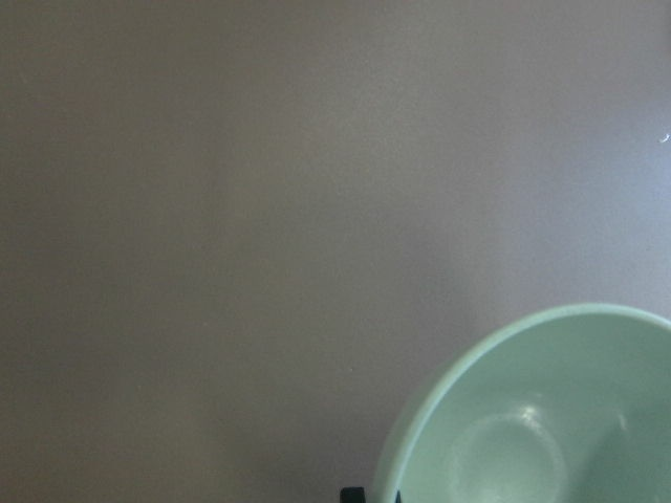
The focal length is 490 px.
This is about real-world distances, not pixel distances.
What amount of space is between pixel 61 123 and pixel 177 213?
57 millimetres

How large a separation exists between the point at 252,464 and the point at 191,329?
0.060m

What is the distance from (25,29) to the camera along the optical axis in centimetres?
19.4

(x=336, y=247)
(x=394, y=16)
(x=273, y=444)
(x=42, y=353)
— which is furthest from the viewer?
(x=394, y=16)

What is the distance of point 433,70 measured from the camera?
0.839 feet

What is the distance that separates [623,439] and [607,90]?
0.205 m

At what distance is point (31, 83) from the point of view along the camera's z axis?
0.192 meters

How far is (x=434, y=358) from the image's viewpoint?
0.759 ft

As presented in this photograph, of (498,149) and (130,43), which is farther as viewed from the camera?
(498,149)

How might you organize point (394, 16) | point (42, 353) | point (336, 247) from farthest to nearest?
point (394, 16)
point (336, 247)
point (42, 353)

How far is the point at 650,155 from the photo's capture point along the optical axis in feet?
0.983

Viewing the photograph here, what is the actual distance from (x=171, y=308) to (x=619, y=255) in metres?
0.244

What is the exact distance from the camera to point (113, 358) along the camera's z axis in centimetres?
18.7

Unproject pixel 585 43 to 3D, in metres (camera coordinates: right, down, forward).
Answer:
(0.152, -0.128, 0.296)

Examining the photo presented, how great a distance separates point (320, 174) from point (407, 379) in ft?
0.339

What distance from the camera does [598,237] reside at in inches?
10.86

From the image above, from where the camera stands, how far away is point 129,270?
19.4 cm

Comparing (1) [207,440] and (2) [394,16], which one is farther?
(2) [394,16]

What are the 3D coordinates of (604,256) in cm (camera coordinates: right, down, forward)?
(15.2, 0.1, 27.5)

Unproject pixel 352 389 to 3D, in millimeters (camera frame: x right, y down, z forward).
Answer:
(7, 60, 216)

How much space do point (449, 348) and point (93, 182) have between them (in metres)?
0.173

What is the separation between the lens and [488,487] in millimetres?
205
